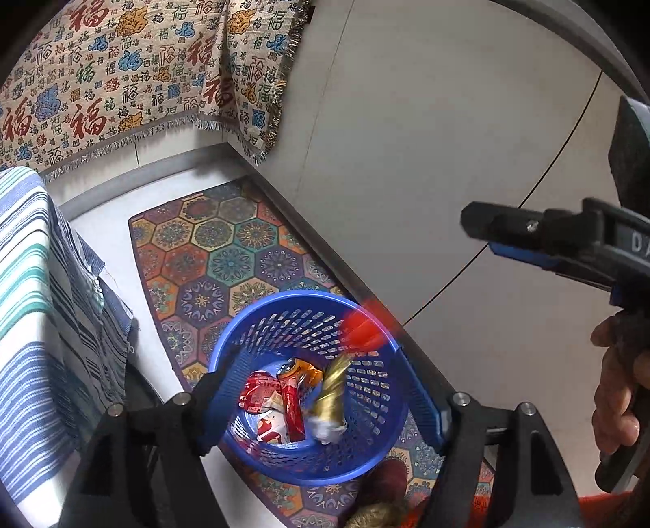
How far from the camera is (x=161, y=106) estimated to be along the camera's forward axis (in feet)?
1.630

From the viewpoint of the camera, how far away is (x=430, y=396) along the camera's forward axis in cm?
7.8

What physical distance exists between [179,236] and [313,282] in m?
0.413

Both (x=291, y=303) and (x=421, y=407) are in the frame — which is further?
(x=291, y=303)

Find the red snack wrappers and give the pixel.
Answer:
(292, 410)

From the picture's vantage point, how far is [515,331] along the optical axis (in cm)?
30.9

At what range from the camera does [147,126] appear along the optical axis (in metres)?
0.516

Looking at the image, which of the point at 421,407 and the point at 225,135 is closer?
the point at 421,407

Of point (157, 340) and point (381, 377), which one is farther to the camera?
point (157, 340)

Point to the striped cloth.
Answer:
(37, 317)

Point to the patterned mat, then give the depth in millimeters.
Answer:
(228,252), 644 millimeters

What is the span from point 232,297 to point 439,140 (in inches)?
21.16

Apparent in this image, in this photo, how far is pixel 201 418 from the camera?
6.6cm

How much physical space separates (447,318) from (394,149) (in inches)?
12.46

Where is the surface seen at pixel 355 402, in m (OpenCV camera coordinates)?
(0.062, 0.223, 0.406)

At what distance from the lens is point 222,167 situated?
85.5 centimetres

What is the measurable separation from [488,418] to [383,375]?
0.302 m

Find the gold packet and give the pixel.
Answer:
(331, 388)

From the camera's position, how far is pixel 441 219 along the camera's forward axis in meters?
0.352

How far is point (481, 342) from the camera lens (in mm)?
373

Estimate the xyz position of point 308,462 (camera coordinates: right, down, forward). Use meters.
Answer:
(-0.018, 0.273, 0.295)

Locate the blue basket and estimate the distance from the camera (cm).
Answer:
(378, 455), 22.9 cm
